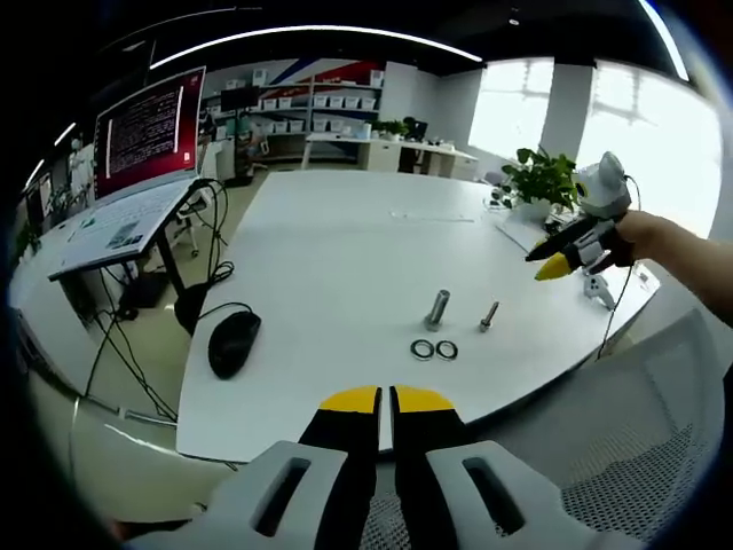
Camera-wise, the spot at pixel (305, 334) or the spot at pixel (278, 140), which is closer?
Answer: spot at pixel (305, 334)
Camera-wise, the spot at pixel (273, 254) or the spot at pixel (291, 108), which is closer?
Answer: spot at pixel (273, 254)
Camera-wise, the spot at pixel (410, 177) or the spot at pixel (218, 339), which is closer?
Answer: spot at pixel (218, 339)
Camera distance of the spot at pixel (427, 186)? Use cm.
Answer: 106.2
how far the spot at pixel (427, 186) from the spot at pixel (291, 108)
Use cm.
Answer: 480.8
